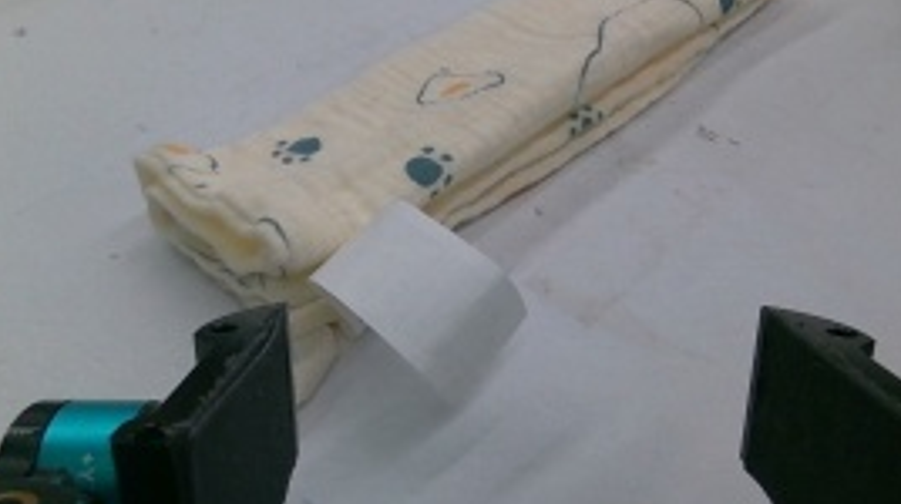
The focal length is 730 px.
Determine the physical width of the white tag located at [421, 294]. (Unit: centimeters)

2.9 centimeters.

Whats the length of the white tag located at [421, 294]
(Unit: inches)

1.7 inches.

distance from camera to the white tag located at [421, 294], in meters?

0.163 meters.

